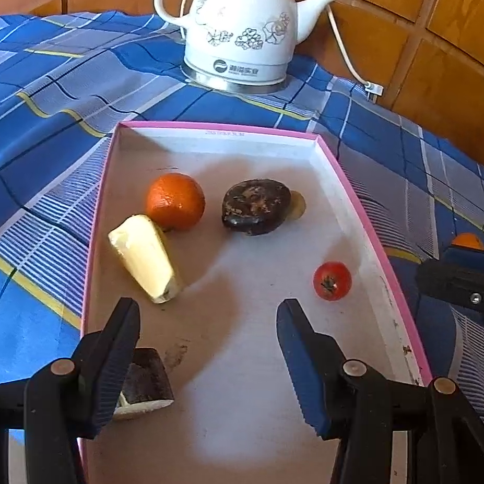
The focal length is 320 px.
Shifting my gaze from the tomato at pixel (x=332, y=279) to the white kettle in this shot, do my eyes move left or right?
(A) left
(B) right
A

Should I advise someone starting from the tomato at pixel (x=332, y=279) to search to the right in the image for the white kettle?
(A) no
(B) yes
A

